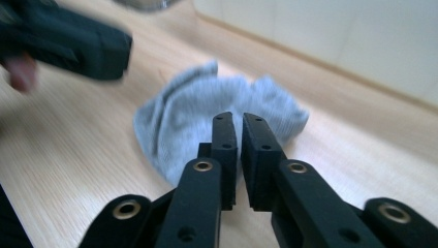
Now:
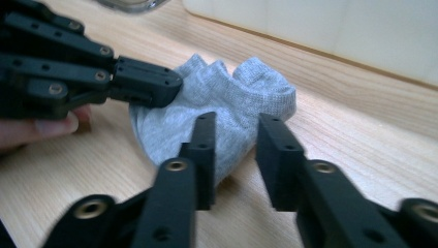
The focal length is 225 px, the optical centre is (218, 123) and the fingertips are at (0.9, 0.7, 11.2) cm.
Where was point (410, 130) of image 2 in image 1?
[404, 147]
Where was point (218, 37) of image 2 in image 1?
[225, 44]
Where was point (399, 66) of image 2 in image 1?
[398, 85]
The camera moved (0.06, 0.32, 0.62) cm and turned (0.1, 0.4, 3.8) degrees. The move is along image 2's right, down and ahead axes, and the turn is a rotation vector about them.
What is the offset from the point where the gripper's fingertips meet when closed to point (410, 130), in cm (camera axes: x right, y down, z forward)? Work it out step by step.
In image 1: (404, 147)
Lens distortion: small
Without the rotation = (404, 147) rotated by (-0.1, -0.4, -3.8) degrees = (403, 135)
Shift in x = 403 - 410 = -7 px, too small to triangulate
Depth by eye ≈ 13.2 cm
Right of the camera = (x - centre x) · depth / focal length = (410 - 218) · 13.2 / 225 = 11.3 cm
Down from the camera = (y - centre y) · depth / focal length = (130 - 123) · 13.2 / 225 = 0.4 cm
From the fingertips = (right, down, depth) - fingertips = (11.3, 0.4, 13.2) - (0.9, 0.7, 11.2) = (10.4, -0.3, 2.0) cm
Between the fingers? no
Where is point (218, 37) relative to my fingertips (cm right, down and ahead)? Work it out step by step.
In image 1: (225, 44)
Lens distortion: small
Without the rotation = (225, 44) rotated by (-0.1, -0.4, -3.8) degrees = (218, 44)
Shift in y = 44 - 37 = 7 px, too small to triangulate
Depth by eye ≈ 21.0 cm
Right of the camera = (x - centre x) · depth / focal length = (218 - 218) · 21.0 / 225 = 0.0 cm
Down from the camera = (y - centre y) · depth / focal length = (37 - 123) · 21.0 / 225 = -8.0 cm
From the fingertips = (right, down, depth) - fingertips = (0.0, -8.0, 21.0) - (0.9, 0.7, 11.2) = (-0.9, -8.7, 9.8) cm
Between the fingers? no
